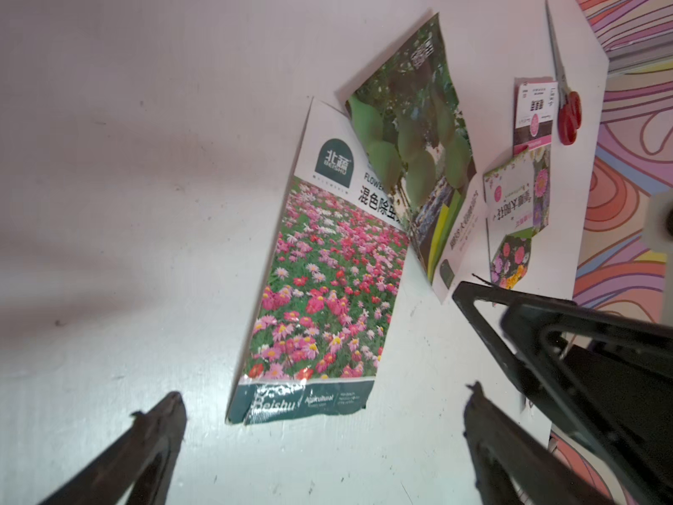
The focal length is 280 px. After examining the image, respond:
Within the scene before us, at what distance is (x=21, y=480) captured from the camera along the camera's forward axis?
9.7 cm

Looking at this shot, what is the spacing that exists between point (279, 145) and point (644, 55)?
2.447ft

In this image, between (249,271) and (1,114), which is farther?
(249,271)

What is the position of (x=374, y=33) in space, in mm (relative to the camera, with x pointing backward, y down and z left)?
(-173, -126, -23)

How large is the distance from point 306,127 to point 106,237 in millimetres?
106

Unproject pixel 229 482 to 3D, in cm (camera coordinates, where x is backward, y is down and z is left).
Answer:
(-15.1, 11.6, 5.9)

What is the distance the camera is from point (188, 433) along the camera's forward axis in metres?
0.134

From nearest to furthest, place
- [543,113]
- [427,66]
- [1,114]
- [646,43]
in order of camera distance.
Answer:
[1,114] < [427,66] < [543,113] < [646,43]

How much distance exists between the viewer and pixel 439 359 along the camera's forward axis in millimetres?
278

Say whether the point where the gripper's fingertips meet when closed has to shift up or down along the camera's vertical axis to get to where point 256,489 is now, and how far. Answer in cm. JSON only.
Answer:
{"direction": "down", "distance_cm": 7.9}

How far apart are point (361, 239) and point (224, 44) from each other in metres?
0.124

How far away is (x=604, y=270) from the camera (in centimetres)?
58.7

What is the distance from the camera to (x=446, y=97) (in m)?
0.228

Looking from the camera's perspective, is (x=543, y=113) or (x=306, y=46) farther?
(x=543, y=113)

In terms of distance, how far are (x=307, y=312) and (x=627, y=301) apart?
68.9 cm

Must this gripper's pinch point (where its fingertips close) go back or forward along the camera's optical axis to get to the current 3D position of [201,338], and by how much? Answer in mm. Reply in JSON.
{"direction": "forward", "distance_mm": 36}

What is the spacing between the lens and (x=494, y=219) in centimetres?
31.1

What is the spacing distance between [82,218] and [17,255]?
0.070 ft

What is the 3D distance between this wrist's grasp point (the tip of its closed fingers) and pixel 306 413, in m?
0.096

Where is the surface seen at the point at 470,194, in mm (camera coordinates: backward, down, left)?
(-273, -51, -125)

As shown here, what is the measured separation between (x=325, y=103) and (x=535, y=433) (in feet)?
2.090

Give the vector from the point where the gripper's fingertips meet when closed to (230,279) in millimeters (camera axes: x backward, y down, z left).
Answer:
(-42, -37, 47)

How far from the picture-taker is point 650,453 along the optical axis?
0.354 ft

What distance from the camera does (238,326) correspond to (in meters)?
0.143

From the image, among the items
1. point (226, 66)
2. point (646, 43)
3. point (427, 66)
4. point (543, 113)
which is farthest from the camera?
point (646, 43)

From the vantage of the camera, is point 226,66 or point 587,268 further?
point 587,268

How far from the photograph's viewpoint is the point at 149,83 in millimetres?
106
